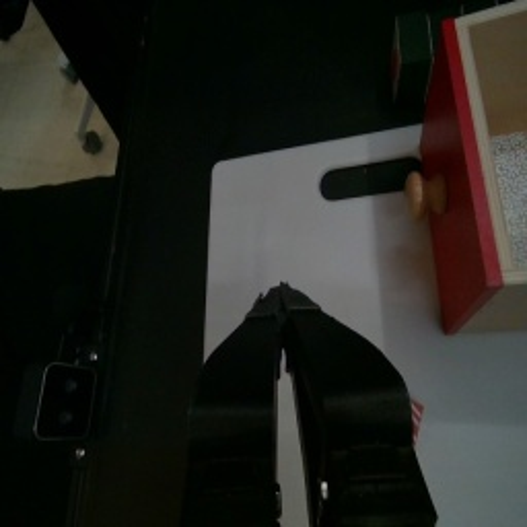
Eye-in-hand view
1. If the robot grabbed at the view's centre and missed the round wooden knob, which way should the next attempt move, right or left?
a: right
b: left
a
2. Would the round wooden knob get closer to the centre if the camera's view shifted right?
a: no
b: yes
b
